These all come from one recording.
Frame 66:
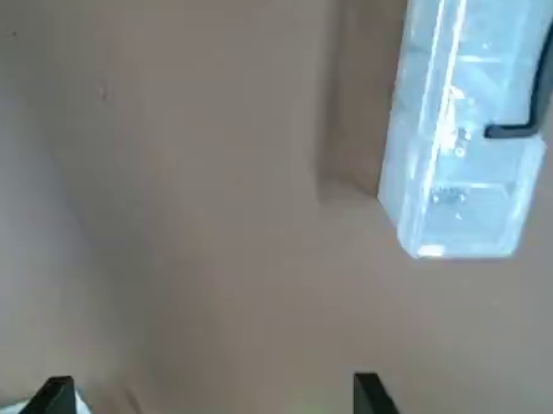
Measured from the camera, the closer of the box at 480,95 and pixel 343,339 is the box at 480,95.
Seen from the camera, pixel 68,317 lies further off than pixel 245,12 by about 5 inches.
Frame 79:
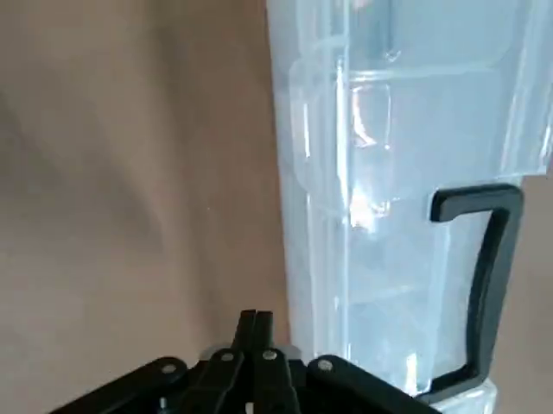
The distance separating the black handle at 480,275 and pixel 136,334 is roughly 10 inches.
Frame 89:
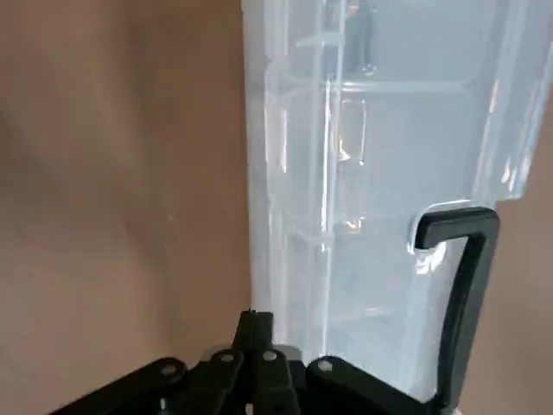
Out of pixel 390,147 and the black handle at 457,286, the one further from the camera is pixel 390,147.
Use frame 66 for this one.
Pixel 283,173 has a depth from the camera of 21 inches.
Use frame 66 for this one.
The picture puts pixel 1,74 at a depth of 18 inches.
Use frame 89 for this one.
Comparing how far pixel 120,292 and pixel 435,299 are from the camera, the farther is pixel 435,299.
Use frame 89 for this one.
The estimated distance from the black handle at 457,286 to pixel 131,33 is 9 inches.
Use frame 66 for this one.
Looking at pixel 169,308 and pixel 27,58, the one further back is pixel 169,308.
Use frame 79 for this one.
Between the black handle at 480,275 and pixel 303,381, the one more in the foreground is pixel 303,381.
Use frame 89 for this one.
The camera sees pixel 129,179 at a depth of 8 inches.
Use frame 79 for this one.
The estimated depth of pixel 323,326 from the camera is 10 inches.
